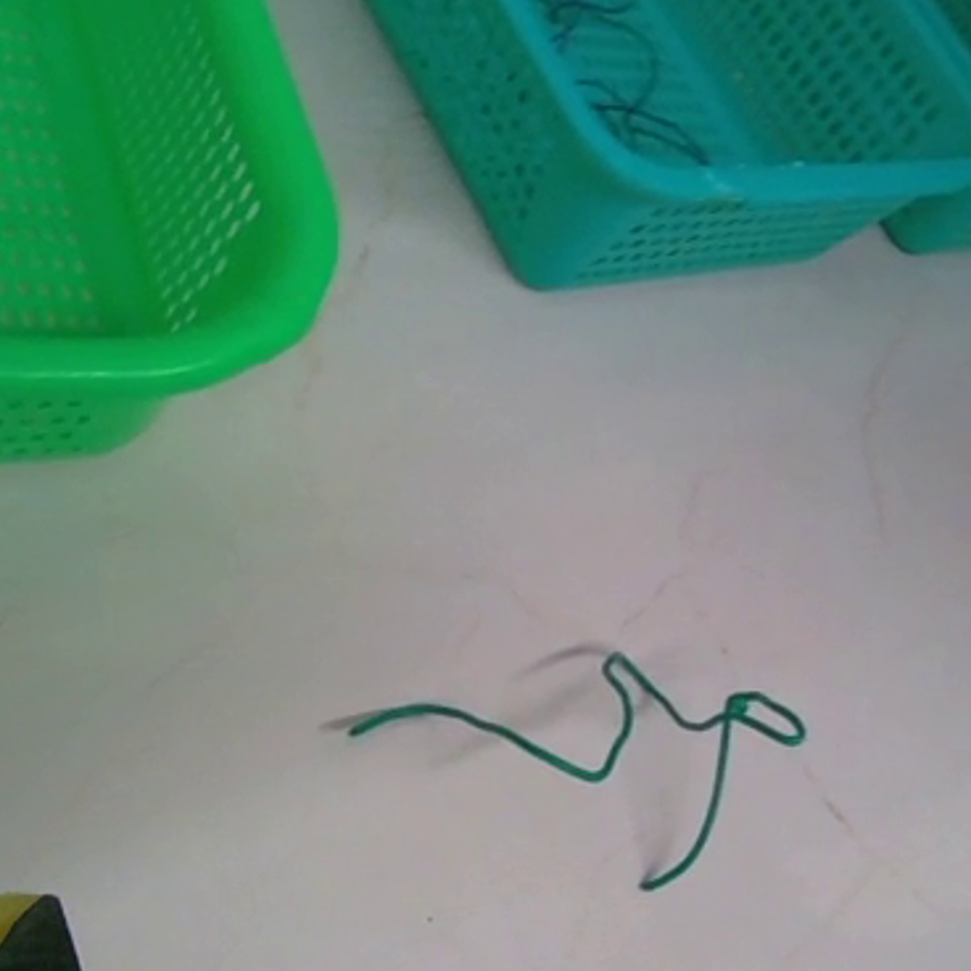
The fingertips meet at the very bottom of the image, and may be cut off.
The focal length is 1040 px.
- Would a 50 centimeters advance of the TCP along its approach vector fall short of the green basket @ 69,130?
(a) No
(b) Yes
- (a)
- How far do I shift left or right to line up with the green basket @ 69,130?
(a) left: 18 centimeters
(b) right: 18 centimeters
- (a)
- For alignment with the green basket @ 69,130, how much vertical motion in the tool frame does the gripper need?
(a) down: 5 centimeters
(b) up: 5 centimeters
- (b)
